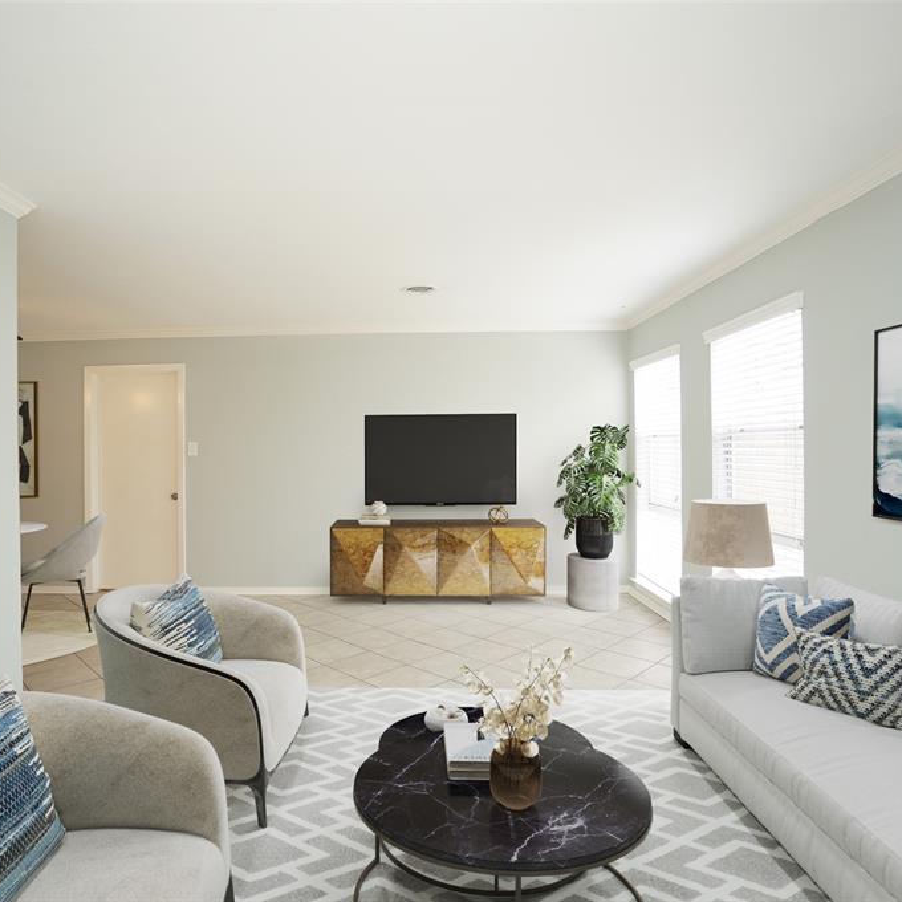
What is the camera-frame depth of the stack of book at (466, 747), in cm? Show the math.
Edges: (469, 722), (469, 781)
Actual size across the line of sight ≈ 18.1 cm
Size in pixels = 781 − 722 = 59 px
Focal length ≈ 670 px
Depth = focal length × actual size ÷ size in pixels = 670 × 18.1 ÷ 59 = 205.5 cm
